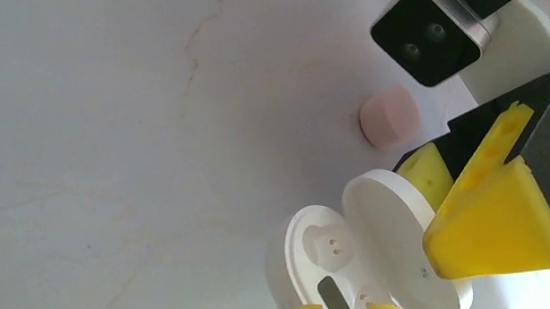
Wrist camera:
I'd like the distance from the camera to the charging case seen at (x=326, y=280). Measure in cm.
Approximately 14.3 centimetres.
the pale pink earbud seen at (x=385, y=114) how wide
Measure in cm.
It's about 4.0 centimetres across.
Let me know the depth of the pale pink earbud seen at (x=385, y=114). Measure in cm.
It's roughly 30.9 centimetres from the lens.
